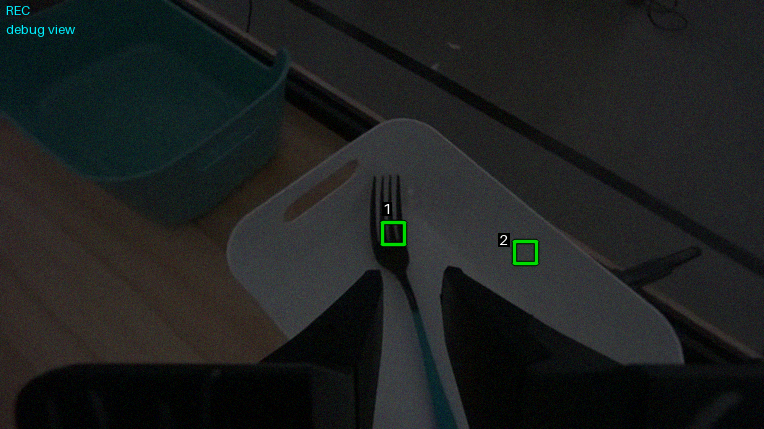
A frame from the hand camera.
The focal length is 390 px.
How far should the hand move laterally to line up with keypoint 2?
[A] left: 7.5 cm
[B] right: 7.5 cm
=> B
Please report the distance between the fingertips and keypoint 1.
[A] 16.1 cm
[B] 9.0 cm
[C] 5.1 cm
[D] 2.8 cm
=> A
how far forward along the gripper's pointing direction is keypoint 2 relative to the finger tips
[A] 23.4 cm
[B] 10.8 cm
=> B
